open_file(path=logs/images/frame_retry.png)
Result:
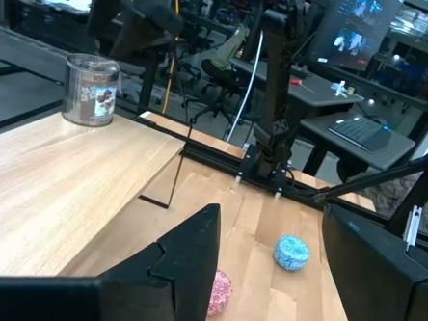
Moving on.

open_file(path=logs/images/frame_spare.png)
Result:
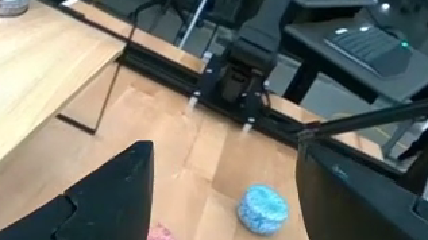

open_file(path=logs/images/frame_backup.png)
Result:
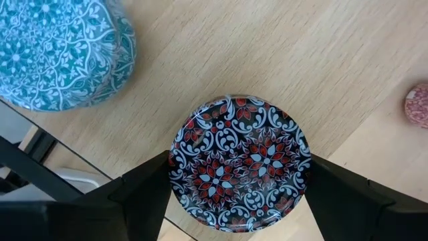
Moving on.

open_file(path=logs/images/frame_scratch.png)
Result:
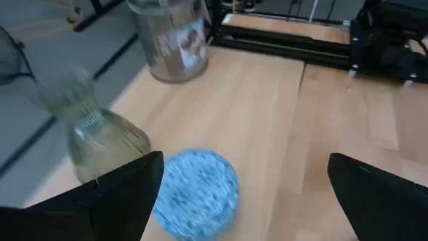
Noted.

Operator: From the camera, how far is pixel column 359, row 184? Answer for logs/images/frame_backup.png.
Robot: 7 centimetres
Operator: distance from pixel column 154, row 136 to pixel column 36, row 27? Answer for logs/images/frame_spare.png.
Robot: 25 centimetres
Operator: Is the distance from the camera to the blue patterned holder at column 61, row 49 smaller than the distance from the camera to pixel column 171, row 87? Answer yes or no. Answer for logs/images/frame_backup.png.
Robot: yes
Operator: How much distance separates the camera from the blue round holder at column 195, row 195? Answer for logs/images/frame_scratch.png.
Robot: 15 centimetres
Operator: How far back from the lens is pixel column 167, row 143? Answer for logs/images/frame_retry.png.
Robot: 54 centimetres
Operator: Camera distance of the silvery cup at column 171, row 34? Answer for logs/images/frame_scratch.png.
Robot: 24 centimetres
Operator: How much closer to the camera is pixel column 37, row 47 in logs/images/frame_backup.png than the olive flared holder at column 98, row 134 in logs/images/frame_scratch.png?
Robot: 10 centimetres
